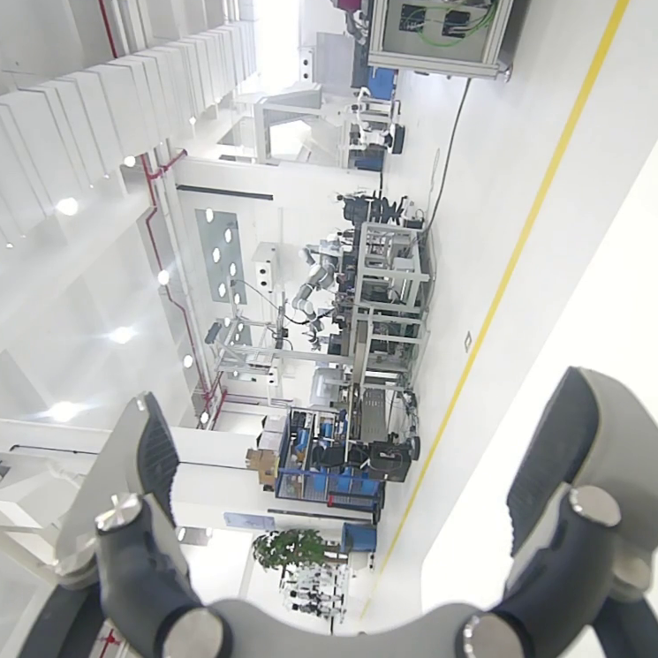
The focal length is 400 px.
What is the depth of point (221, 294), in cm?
651.3
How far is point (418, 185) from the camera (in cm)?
476.1
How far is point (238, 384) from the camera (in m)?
6.659
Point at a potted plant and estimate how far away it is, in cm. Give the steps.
Pixel: (283, 547)
Endpoints: (253, 553), (331, 542)
Size in the image = sqrt((331 - 253)^2 + (553 - 542)^2) = 79 px
Real size: about 116.3 cm
Distance from the camera = focal length * real size / size in the image = 400 * 116.3 / 79 = 588.9 cm
